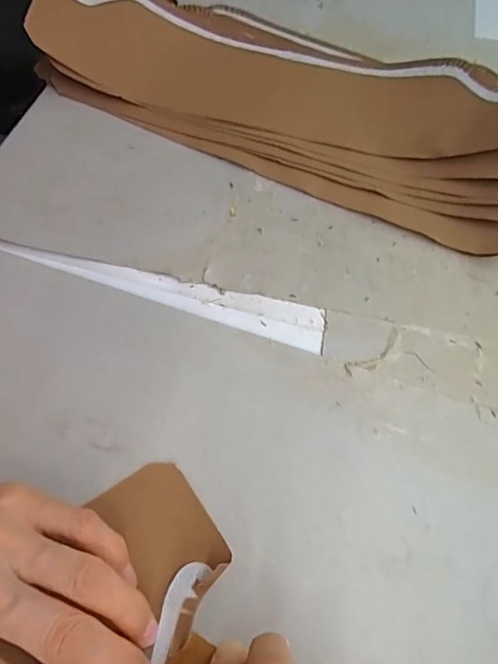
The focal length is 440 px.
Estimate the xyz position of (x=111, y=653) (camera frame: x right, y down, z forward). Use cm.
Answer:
(-5.4, 12.7, 17.4)

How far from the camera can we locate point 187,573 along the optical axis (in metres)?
0.211

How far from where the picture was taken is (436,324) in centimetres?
28.8

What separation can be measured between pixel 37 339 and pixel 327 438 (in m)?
0.182

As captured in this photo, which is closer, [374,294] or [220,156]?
[374,294]

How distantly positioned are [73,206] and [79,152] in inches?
2.15

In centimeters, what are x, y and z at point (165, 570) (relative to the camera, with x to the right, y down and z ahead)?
(-4.0, 11.5, 21.2)

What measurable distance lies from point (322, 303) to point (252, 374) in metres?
0.072

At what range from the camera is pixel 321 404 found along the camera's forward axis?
0.829ft

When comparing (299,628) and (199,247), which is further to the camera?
(199,247)

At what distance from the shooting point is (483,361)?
0.908 ft

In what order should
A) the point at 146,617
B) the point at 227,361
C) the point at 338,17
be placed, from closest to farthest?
the point at 146,617 → the point at 227,361 → the point at 338,17

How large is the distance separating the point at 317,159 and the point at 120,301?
19.6 centimetres

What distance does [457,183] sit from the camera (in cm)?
33.2

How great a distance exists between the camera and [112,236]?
1.004ft

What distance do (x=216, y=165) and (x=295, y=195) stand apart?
67mm

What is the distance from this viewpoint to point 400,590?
8.45 inches

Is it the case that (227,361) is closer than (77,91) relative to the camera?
Yes

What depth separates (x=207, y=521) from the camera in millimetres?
221

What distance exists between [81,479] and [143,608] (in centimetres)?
7.1

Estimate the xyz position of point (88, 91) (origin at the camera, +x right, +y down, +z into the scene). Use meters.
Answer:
(-0.135, -0.203, 0.365)

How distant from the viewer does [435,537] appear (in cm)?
22.7

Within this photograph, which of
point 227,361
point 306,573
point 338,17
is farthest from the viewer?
point 338,17
